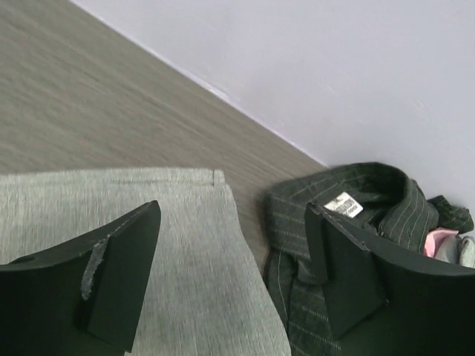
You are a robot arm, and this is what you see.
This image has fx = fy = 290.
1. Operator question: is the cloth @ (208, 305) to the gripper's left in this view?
yes
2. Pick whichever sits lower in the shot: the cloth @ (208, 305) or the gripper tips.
the cloth @ (208, 305)
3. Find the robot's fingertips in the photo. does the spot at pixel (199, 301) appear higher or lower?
lower
